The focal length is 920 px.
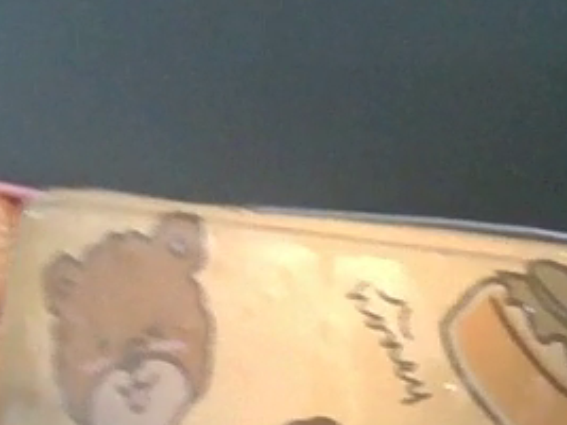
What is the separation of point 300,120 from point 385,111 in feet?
0.10

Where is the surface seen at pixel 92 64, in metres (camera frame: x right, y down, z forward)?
(-0.074, -0.056, 0.365)

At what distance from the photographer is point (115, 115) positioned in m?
0.35

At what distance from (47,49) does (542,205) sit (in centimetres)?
24.1

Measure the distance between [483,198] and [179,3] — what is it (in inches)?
5.93

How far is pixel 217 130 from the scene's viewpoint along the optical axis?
1.002 ft

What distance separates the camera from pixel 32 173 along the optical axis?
14.97 inches

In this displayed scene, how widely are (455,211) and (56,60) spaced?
211 millimetres

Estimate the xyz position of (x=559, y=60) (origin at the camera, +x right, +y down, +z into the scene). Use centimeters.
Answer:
(6.6, -3.6, 22.4)

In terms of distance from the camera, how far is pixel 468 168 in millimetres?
236

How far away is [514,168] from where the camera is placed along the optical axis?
0.23 m

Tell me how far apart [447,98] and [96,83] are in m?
0.16

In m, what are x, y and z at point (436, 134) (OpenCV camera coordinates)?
(0.040, -0.020, 0.245)

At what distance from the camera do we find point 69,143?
0.37m

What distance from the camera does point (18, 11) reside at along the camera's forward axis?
16.30 inches

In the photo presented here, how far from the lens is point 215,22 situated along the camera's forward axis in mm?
317

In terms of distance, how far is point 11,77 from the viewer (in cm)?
40.5
